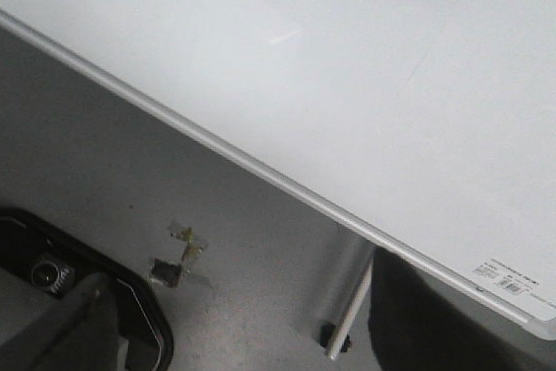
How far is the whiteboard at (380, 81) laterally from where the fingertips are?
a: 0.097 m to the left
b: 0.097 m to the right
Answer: b: 0.097 m to the right
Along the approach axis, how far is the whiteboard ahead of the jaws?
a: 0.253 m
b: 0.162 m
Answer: a: 0.253 m
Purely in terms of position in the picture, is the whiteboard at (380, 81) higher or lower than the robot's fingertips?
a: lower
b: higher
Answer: b: higher
